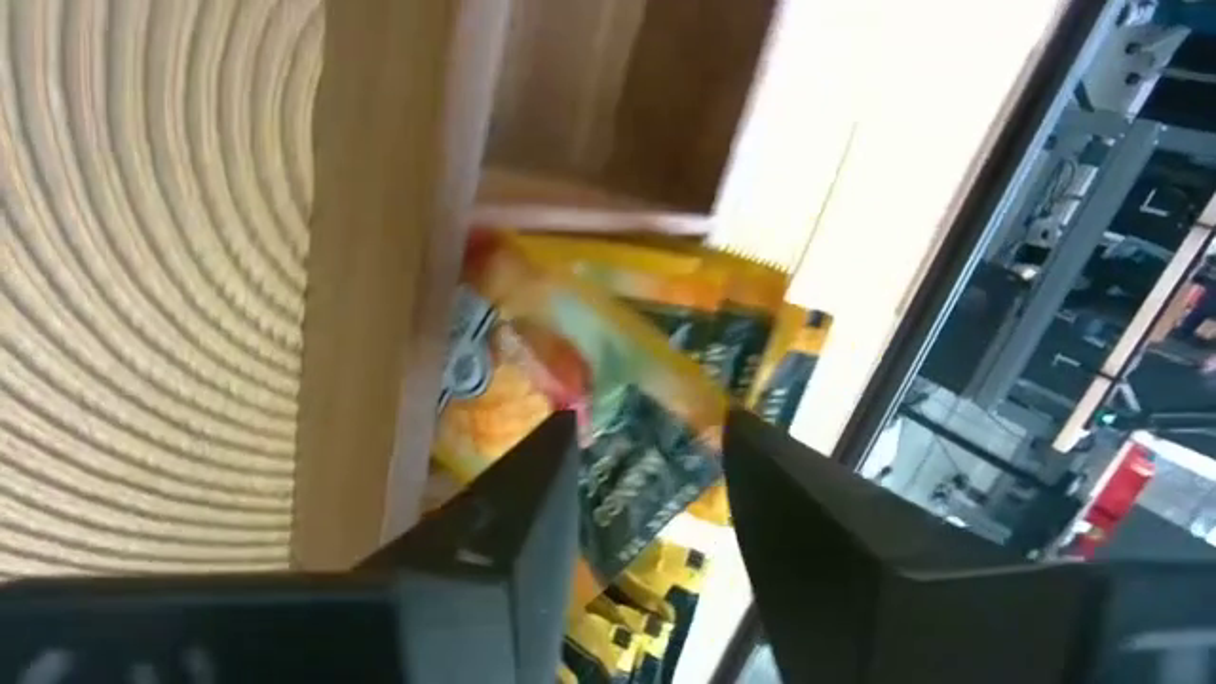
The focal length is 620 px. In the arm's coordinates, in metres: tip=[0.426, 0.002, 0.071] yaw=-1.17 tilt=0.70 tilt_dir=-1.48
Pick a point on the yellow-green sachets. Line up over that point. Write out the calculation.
Yellow-green sachets: pixel (656, 407)
Where the gripper would land: (658, 440)
Error right in the image ≈ 0.001 m
Error up in the image ≈ 0.005 m
Image right, in the arm's axes = (cos(yaw), sin(yaw)) = (cos(-1.17), sin(-1.17)) = (0.390, -0.921)
Image up, in the arm's axes = (-sin(yaw), cos(yaw)) = (0.921, 0.390)
Move = error right * image right + error up * image up = 0.001 * (0.390, -0.921) + 0.005 * (0.921, 0.390) = (0.005, 0.001) m
Goal = tip + move = (0.426, 0.002) + (0.005, 0.001) = (0.431, 0.003) m
Length of the move = sqrt(0.005^2 + 0.001^2) = 0.005 m
Lined up to begin with (within 0.02 m)? 0.005 < 0.02, so yes
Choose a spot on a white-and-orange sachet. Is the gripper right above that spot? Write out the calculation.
White-and-orange sachet: pixel (498, 388)
Where the gripper would land: (658, 440)
Error right in the image ≈ -0.017 m
Error up in the image ≈ 0.004 m
Image right, in the arm's axes = (cos(yaw), sin(yaw)) = (cos(-1.17), sin(-1.17)) = (0.390, -0.921)
Image up, in the arm's axes = (-sin(yaw), cos(yaw)) = (0.921, 0.390)
Move = error right * image right + error up * image up = -0.017 * (0.390, -0.921) + 0.004 * (0.921, 0.390) = (-0.003, 0.017) m
Goal = tip + move = (0.426, 0.002) + (-0.003, 0.017) = (0.423, 0.019) m
Length of the move = sqrt((-0.003)^2 + 0.017^2) = 0.017 m
Lined up (within 0.02 m)? 0.017 < 0.02, so yes
